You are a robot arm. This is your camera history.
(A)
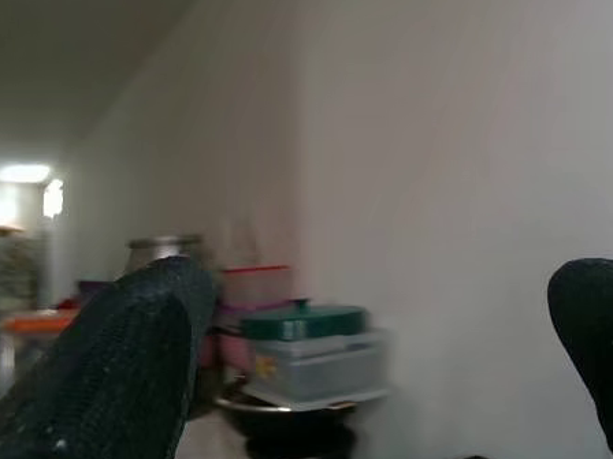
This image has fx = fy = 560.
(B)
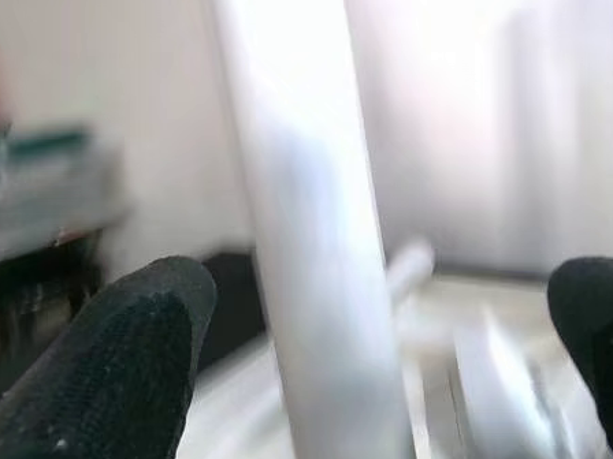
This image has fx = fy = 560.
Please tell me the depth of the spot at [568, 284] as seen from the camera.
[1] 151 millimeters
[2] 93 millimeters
[2] 93 millimeters
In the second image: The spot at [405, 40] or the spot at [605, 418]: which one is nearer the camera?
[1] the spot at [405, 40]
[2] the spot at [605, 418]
[2] the spot at [605, 418]
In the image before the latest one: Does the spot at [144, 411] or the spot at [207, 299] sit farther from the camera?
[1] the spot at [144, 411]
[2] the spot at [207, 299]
[2] the spot at [207, 299]
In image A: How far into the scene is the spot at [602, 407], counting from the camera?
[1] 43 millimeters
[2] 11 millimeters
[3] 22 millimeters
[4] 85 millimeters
[4] 85 millimeters
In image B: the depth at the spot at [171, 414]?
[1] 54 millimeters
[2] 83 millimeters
[2] 83 millimeters
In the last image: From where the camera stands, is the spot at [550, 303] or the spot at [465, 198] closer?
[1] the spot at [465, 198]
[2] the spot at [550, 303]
[2] the spot at [550, 303]
